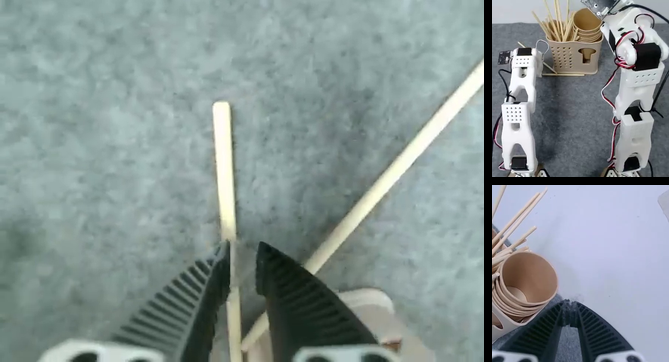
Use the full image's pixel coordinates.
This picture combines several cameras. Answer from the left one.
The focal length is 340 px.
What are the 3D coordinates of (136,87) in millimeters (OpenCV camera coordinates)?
(-34, -31, 111)

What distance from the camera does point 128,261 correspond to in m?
0.136

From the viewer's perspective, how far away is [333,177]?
149 mm

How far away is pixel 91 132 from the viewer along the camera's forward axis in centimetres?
11.2

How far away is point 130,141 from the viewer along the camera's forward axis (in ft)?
0.385

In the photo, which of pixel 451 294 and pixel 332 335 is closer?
pixel 332 335

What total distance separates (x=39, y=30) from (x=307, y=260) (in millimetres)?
137

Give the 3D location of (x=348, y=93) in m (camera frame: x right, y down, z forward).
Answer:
(0.042, -0.035, 0.135)

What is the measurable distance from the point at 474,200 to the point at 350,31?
0.121 metres

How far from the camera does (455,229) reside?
18.7cm

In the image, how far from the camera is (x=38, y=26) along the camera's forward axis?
9.7 cm

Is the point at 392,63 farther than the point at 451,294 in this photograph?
No

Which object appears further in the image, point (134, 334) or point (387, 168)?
point (387, 168)

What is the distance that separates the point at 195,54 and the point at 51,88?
0.150ft

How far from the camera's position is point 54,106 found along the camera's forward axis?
4.18 inches

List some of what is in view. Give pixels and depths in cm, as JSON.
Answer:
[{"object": "grey table", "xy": [91, 113], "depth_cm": 11.0}]

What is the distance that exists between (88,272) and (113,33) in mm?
88

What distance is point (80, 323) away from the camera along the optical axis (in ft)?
0.462
